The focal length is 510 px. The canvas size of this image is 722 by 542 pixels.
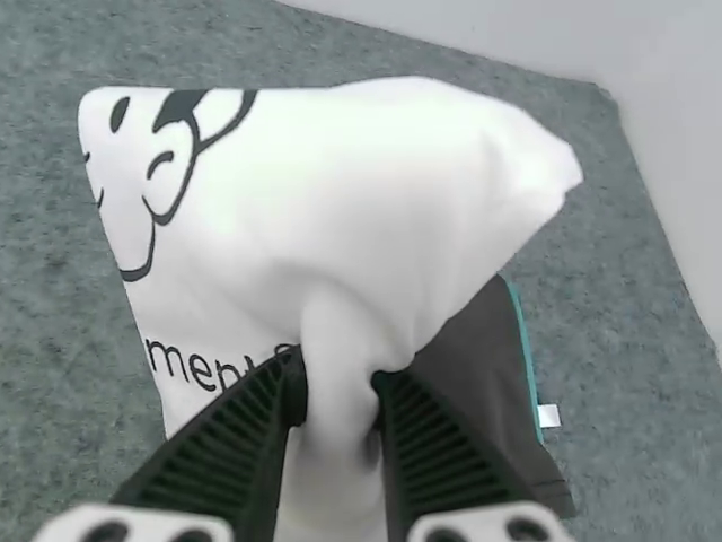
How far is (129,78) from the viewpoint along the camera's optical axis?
1.132 ft

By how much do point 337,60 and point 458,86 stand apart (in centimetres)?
12.1

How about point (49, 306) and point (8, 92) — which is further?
point (8, 92)

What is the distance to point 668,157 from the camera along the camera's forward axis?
523 millimetres

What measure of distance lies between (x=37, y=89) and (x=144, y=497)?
0.33 meters

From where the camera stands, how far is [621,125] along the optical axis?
55.2 centimetres

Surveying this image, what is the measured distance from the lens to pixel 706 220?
1.601 feet

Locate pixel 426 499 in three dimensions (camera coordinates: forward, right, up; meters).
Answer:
(0.083, 0.009, -0.037)

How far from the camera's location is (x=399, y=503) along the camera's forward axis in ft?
0.27

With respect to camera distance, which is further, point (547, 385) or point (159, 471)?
point (547, 385)

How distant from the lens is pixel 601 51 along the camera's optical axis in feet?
1.79

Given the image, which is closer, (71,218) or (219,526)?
(219,526)

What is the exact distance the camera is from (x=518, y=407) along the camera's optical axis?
0.30 meters

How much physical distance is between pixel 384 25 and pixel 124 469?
0.42 metres

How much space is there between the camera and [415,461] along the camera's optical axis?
91 mm

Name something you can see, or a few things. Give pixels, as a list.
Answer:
- dark shirt (461, 360)
- thin teal cloth (528, 360)
- white shirt (327, 215)

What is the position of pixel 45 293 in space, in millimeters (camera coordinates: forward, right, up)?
(269, -172, -11)

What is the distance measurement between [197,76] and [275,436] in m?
0.34
